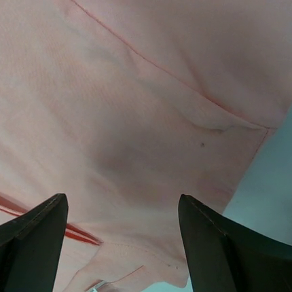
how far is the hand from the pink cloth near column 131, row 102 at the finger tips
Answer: 0.054 m
